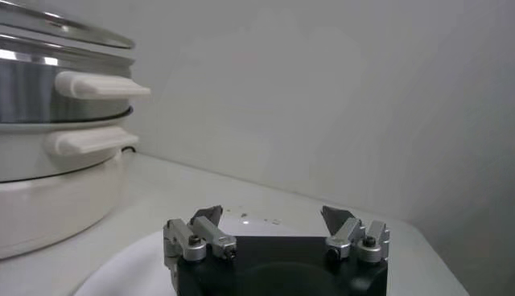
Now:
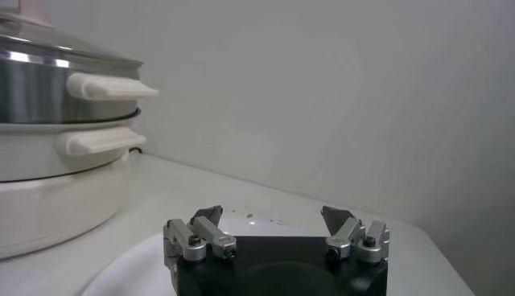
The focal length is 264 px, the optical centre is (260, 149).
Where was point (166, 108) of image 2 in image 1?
[160, 106]
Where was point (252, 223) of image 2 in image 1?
[246, 222]
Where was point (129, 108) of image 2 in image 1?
[121, 107]
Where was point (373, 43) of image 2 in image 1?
[368, 41]
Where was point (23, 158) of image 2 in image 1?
[11, 158]
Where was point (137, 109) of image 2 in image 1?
[129, 108]
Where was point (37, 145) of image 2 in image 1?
[25, 145]
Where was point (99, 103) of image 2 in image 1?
[89, 102]
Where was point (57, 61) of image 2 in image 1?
[45, 59]
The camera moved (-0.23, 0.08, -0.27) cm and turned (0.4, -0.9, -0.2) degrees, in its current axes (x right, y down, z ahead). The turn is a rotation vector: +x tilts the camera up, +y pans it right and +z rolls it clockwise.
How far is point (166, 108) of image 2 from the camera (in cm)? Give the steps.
Match in image 1: (160, 106)
Lens distortion: small
Corrected for the turn = (160, 106) rotated by (-0.4, 0.9, 0.2) degrees = (165, 108)
Disparity in x = 165 - 166 = -1 px, too small to triangulate
Depth by eye ≈ 62.2 cm
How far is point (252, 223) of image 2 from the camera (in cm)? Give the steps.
Match in image 1: (246, 222)
Lens distortion: small
Corrected for the turn = (246, 222) rotated by (-0.4, 0.9, 0.2) degrees = (250, 224)
Disparity in x = 250 - 252 = -2 px, too small to triangulate
Depth by eye ≈ 40.6 cm
